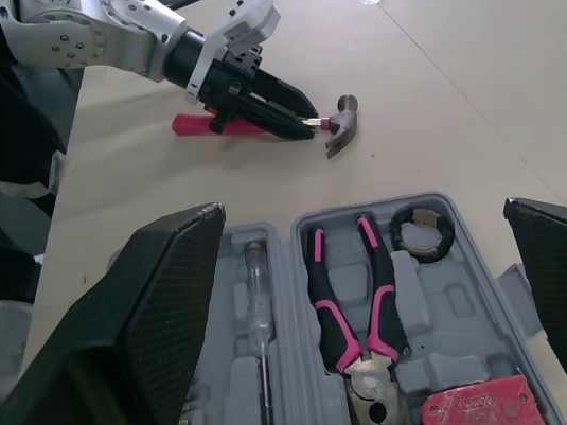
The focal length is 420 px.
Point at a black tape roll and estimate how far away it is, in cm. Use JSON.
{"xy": [419, 216], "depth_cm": 30.9}
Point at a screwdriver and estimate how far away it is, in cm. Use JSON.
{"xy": [261, 322], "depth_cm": 25.6}
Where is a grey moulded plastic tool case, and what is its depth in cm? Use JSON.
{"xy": [470, 322], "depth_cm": 25.2}
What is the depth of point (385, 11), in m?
0.588
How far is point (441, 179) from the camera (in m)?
0.354
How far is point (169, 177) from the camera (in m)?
0.371
